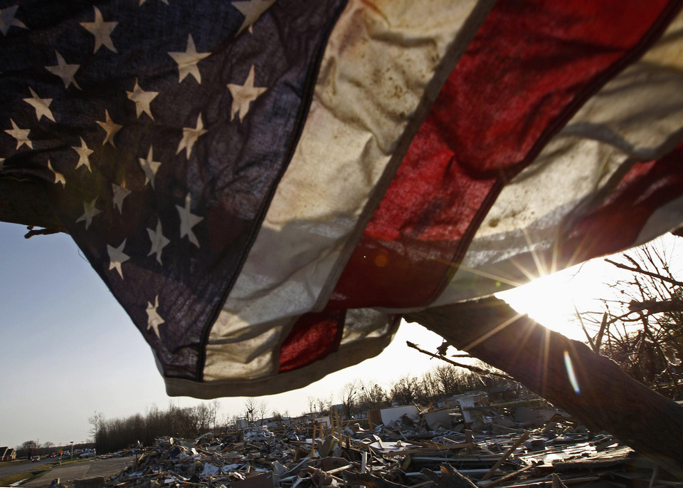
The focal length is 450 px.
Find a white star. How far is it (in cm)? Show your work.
Location: (244, 95)
Endpoints: (231, 120), (253, 65)
Apparent span = √((253 − 231)² + (120 − 65)²) = 59 px
Actual span ≈ 5.2 cm
Depth = focal length × actual span / apparent span = 450 × 5.2 / 59 = 39.7 cm
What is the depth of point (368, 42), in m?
0.351
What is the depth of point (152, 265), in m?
0.462
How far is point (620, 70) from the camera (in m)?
0.346
